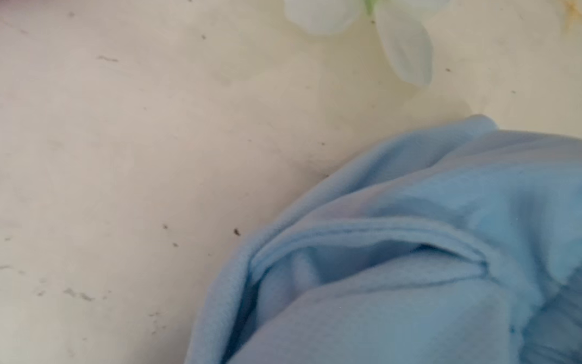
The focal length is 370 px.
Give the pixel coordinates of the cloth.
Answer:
(405, 358)

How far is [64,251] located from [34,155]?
0.114ft

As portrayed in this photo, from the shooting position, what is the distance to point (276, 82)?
0.175 metres

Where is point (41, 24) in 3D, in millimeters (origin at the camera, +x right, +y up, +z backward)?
(-93, 55, -130)

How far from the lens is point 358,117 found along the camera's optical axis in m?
0.194

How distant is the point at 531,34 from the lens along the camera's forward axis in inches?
10.35

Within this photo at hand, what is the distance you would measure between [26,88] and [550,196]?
170mm

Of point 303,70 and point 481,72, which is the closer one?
point 303,70

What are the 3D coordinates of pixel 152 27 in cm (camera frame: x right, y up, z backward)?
(-5.7, 5.8, -15.1)

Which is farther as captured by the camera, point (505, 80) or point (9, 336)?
point (505, 80)

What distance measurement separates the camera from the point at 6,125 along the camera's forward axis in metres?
0.118

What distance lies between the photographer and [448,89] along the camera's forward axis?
22.5cm

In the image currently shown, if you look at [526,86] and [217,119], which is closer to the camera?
[217,119]

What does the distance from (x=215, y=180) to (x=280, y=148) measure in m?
0.034

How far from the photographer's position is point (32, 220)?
11.5 cm

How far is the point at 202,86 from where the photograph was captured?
0.516ft

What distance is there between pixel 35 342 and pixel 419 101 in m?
0.205

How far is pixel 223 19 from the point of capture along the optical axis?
16.8 centimetres
